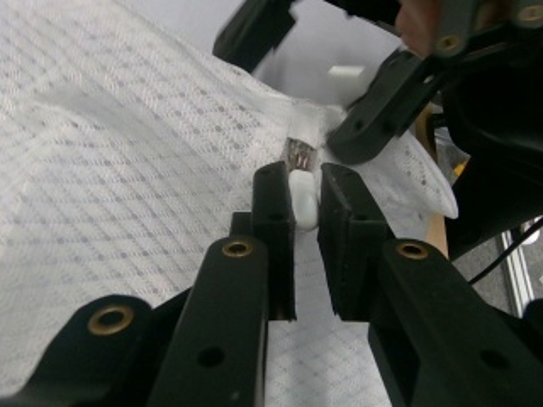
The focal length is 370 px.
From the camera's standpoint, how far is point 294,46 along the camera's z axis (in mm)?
241

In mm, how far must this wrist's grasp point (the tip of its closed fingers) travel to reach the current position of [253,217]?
26

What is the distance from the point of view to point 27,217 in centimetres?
12.9

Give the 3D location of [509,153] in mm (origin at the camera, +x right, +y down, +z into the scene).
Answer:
(144, -30, 218)

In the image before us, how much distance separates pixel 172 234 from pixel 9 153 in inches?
2.69

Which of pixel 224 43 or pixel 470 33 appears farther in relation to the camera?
pixel 224 43

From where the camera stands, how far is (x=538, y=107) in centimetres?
22.2

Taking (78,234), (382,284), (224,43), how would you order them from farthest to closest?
(224,43) > (78,234) > (382,284)

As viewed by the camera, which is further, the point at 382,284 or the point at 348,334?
the point at 348,334

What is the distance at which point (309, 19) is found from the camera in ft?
0.860

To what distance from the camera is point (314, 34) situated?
0.838ft

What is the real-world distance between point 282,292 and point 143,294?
0.070 meters

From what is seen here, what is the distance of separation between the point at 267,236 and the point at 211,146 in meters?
0.072

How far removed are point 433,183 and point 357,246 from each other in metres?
0.113

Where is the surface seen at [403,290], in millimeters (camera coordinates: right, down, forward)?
(23, 15, 63)

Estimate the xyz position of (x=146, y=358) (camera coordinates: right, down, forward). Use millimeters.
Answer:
(-19, 24, 57)

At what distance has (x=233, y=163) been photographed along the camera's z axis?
0.142 metres

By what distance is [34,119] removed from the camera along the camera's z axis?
0.146m

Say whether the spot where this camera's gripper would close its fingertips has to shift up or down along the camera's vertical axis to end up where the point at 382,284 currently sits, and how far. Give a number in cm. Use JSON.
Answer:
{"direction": "down", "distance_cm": 2.1}

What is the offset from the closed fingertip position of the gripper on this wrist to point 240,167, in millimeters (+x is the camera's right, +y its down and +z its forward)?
(-19, -9, 35)

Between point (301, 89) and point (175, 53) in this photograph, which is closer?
point (175, 53)

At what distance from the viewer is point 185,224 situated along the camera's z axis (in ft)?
0.475

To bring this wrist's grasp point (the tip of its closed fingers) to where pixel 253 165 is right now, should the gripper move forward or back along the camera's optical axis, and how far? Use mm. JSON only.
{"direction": "forward", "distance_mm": 34}

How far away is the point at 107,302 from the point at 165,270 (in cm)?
7.8

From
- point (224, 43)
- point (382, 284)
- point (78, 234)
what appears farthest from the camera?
point (224, 43)

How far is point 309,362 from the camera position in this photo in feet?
0.474

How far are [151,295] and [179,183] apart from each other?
4.4 cm
